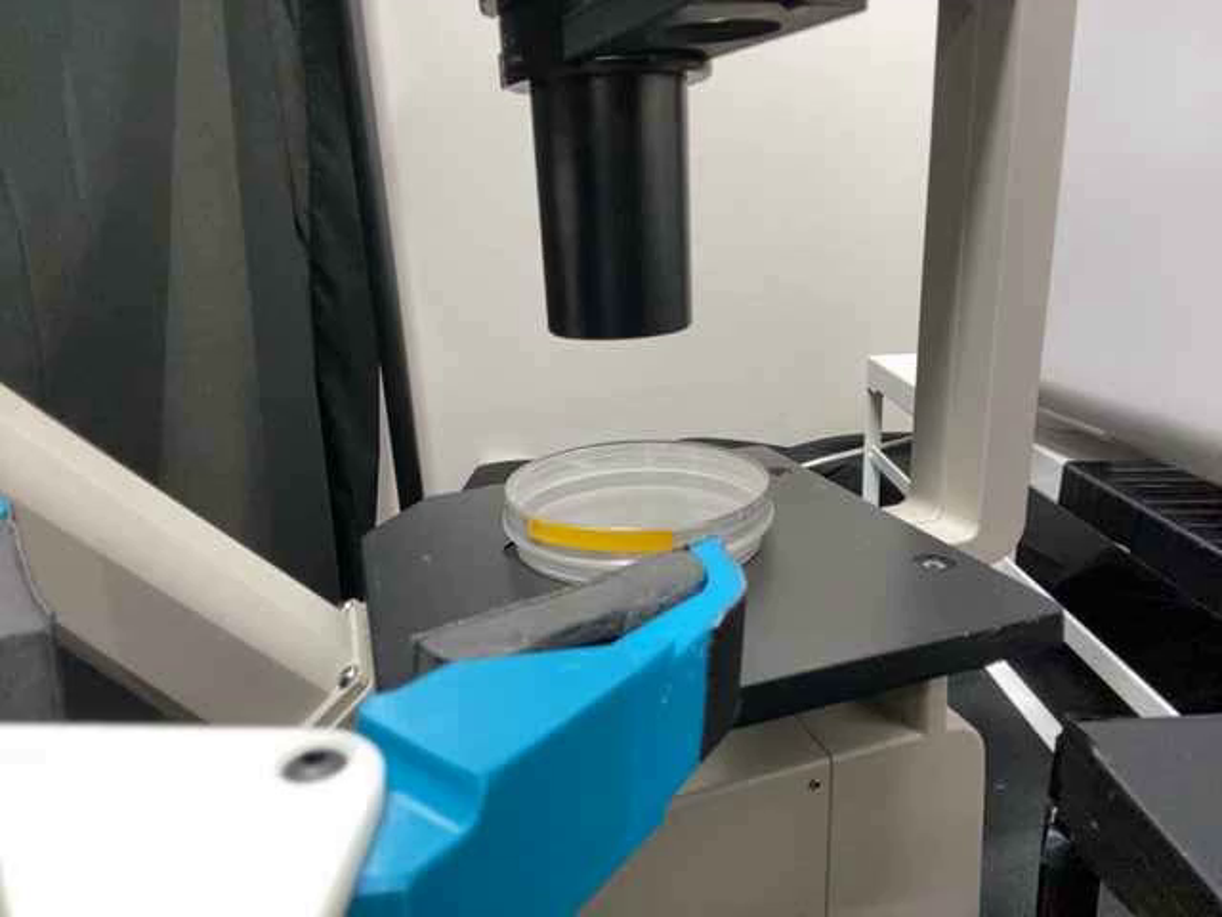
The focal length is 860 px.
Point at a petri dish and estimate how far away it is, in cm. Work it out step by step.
Pixel: (592, 507)
Edge pixels: (503, 523), (768, 492)
Span in pixels = sqrt((768 - 503)**2 + (523 - 492)**2) = 267 px
Real span ~ 8.5 cm
Depth = focal length * real span / span in pixels = 860 * 8.5 / 267 = 27.4 cm
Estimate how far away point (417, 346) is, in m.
0.91
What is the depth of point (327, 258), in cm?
88.0
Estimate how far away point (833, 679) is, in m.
0.21
